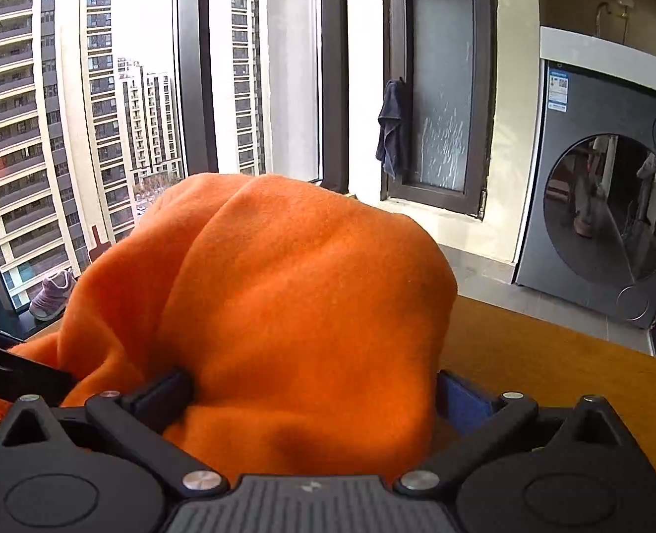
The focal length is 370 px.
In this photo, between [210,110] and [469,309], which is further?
[210,110]

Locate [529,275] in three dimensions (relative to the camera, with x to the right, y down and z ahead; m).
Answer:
(0.740, 0.024, 1.212)

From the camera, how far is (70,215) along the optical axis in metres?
0.771

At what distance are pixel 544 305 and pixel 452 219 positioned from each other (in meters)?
0.489

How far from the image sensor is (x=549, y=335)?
0.735ft

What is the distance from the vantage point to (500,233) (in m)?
1.290

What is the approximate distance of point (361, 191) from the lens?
1569mm

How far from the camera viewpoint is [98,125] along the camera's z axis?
30.23 inches

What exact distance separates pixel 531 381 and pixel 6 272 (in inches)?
39.38

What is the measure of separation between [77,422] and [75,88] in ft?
3.154

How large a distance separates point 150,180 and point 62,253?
0.326 m

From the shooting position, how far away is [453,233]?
4.651ft

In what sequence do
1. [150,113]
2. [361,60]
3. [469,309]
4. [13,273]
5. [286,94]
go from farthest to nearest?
[286,94] → [361,60] → [150,113] → [13,273] → [469,309]

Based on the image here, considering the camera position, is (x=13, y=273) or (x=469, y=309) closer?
(x=469, y=309)

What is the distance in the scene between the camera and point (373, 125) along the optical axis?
141.0 cm

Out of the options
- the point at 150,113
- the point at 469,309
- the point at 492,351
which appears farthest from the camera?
the point at 150,113

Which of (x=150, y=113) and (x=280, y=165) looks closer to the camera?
(x=150, y=113)

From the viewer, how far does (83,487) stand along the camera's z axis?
4.4 cm

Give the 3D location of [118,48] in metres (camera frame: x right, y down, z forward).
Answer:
(-0.536, -0.582, 0.730)

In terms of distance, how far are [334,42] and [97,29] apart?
3.024 ft

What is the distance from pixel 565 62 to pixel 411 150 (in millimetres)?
715

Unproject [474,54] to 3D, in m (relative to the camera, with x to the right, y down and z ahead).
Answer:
(0.526, -0.760, 1.086)

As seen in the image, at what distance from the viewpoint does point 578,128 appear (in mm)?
916
